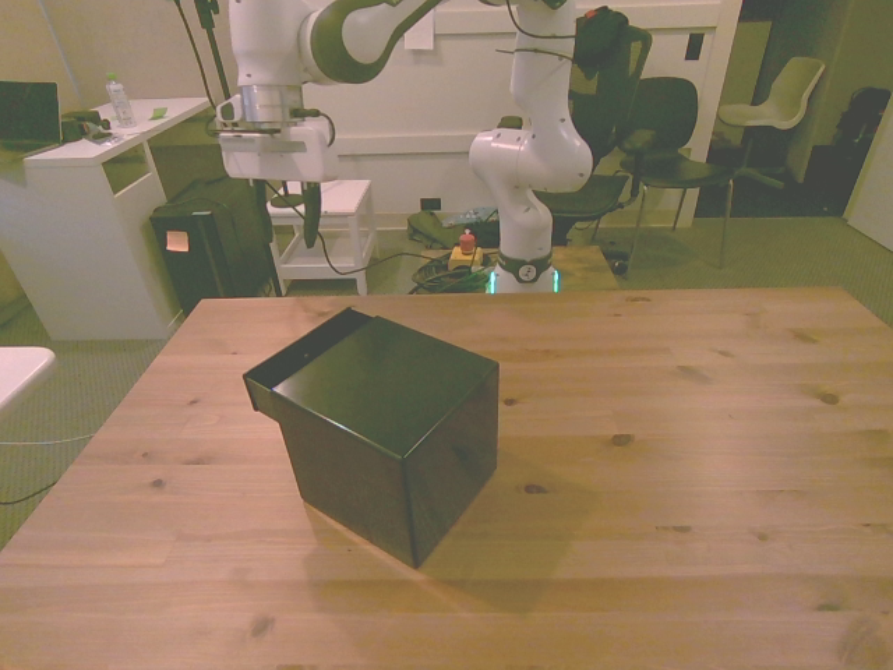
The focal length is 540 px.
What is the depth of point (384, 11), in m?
0.715
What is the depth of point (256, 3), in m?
0.695
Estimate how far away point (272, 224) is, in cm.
86.5
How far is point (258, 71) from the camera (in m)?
0.724
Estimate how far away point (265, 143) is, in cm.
78.7
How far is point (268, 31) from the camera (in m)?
0.707
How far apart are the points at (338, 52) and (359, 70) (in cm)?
3.4
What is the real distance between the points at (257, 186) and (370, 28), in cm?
28.5
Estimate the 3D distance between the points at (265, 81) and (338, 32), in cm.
12.1
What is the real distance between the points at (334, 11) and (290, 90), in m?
0.118
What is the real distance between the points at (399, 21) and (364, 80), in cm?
9.2
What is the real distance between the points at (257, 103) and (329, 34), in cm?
13.7
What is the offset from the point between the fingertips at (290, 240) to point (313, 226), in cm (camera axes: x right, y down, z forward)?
4.3, -1.5, -3.4
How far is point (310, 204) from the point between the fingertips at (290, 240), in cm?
8.3
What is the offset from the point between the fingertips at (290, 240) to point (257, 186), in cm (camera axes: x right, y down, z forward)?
-4.5, -7.9, -2.1
